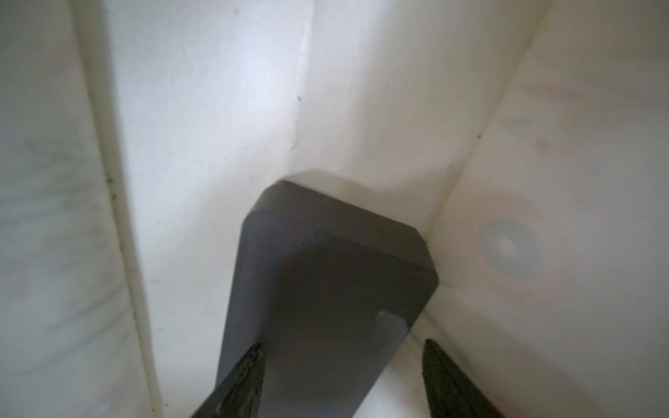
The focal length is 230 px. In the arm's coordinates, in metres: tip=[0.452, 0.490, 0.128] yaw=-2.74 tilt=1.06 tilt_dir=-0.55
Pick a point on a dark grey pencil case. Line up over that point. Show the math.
Dark grey pencil case: pixel (325, 271)
Where the gripper would land: (338, 349)
Offset right in the image: about 0.012 m (measured parallel to the ground, though from here the point appears left of the landing spot)
Offset up in the image: about 0.026 m
Image right, in the arm's axes = (cos(yaw), sin(yaw)) = (cos(-2.74), sin(-2.74)) = (-0.920, -0.391)
Image up, in the arm's axes = (-sin(yaw), cos(yaw)) = (0.391, -0.920)
Move = offset right * image right + offset up * image up = 0.012 * (-0.920, -0.391) + 0.026 * (0.391, -0.920) = (-0.001, -0.029) m
Target = tip + move = (0.452, 0.490) + (-0.001, -0.029) = (0.451, 0.461) m
Length of the move = sqrt((-0.001)^2 + (-0.029)^2) = 0.029 m
Already lined up (within 0.02 m)? 0.029 >= 0.02, so no
